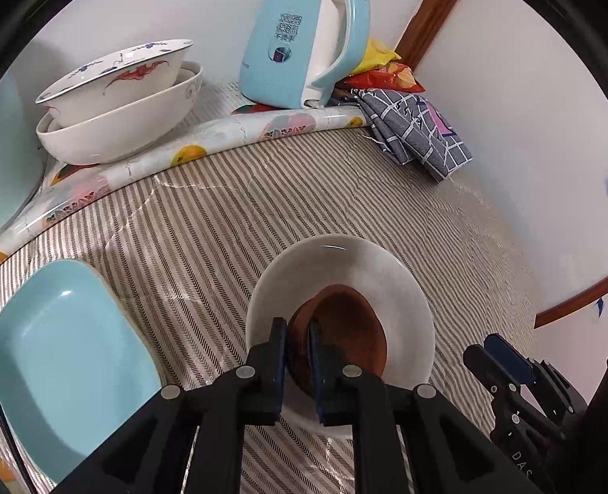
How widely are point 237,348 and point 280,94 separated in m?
0.306

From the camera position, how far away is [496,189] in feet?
1.579

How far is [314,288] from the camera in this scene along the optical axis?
15.5cm

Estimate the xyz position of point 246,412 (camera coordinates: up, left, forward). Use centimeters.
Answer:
(-5.1, 1.7, 6.1)

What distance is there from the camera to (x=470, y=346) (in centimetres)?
13.2

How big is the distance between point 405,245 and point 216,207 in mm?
200

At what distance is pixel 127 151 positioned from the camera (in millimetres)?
164

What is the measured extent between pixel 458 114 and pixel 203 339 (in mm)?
722

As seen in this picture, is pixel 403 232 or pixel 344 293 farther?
pixel 403 232

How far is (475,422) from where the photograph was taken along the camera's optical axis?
0.566 feet

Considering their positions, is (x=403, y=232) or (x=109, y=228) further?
(x=403, y=232)

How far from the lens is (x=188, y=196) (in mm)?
201

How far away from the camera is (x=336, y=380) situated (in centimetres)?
7.3

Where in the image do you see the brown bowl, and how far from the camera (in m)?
[350, 337], 0.134 m

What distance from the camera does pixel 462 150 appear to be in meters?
0.412

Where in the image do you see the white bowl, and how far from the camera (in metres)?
[399,281], 0.158 metres

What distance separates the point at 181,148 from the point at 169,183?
1.42 inches

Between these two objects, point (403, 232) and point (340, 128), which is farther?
point (340, 128)

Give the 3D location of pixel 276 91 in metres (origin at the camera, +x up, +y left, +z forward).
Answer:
(0.212, 0.035, 0.279)
